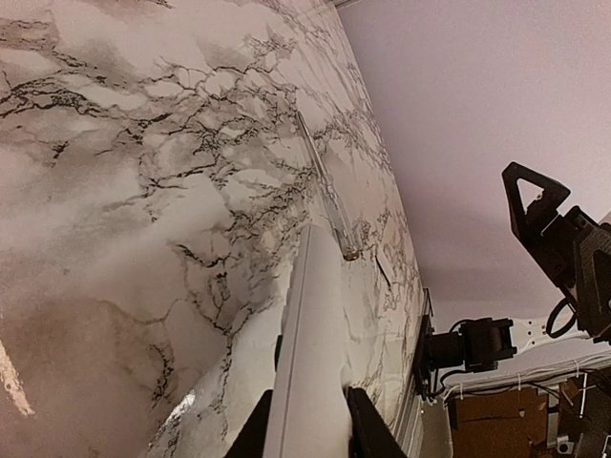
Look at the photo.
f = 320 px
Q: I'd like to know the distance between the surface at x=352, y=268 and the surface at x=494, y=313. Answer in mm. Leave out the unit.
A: 545
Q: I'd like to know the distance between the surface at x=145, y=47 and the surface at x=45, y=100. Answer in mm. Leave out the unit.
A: 62
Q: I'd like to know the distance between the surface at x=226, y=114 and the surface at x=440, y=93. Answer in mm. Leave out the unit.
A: 601
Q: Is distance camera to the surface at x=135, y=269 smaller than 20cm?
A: yep
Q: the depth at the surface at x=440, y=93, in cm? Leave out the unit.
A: 61.1
